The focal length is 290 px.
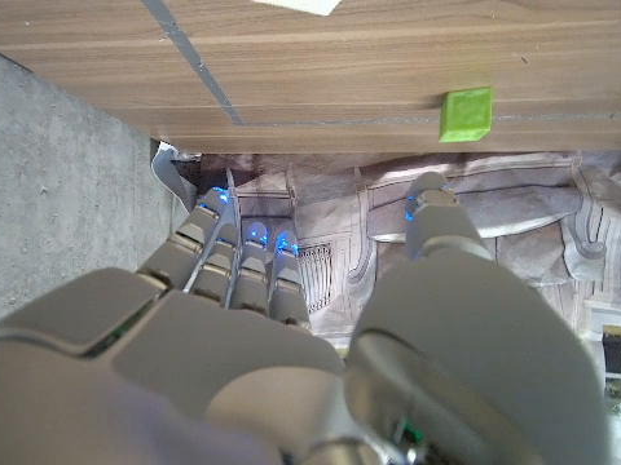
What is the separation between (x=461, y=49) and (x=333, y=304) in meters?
0.64

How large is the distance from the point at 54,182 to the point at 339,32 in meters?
0.42

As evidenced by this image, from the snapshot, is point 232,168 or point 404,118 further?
point 232,168

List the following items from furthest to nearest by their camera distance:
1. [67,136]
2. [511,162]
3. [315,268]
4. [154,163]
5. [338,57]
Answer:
[511,162] → [315,268] → [154,163] → [67,136] → [338,57]

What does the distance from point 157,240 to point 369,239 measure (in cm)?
56.0

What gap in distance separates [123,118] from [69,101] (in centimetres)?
9.3

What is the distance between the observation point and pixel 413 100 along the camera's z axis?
0.46 metres

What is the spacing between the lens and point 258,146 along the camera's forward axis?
2.302ft

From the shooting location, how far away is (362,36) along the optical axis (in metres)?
0.30

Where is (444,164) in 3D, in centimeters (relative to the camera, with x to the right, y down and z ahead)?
(35.1, -16.6, 82.4)

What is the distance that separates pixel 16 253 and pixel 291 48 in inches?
15.89

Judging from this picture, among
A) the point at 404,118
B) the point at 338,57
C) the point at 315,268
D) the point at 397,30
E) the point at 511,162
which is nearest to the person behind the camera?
the point at 397,30

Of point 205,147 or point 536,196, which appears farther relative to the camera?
point 536,196

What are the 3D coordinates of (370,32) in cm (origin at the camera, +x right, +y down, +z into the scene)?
(5.6, -17.8, 29.3)

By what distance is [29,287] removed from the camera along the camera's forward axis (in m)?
0.34

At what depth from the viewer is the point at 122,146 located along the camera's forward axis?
1.771 ft

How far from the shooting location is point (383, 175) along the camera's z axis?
789mm

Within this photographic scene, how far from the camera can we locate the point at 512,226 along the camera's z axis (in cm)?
85.1

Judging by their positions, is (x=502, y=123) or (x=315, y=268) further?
(x=315, y=268)

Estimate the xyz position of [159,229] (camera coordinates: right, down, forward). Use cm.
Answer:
(-38.6, -0.7, 69.9)

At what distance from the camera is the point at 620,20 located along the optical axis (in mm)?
299

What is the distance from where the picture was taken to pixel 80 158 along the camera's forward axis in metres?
0.43

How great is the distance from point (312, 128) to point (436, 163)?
1.337ft
